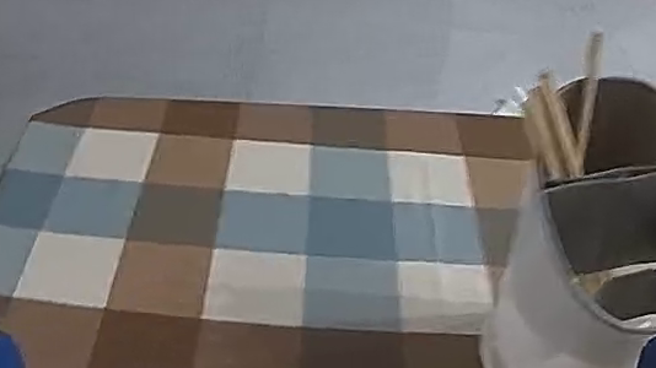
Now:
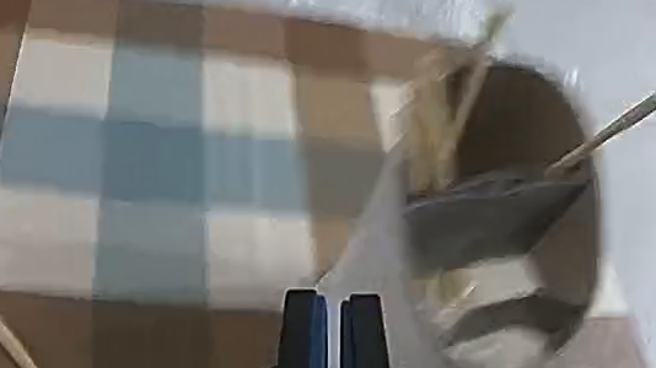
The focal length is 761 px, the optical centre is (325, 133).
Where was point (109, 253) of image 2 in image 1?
[315, 295]
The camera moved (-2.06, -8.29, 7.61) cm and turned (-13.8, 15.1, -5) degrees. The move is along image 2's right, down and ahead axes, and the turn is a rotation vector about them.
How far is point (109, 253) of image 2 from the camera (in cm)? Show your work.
Match in image 1: (315, 295)
Lens distortion: too large to triangulate
Depth by eye ≈ 39.3 cm
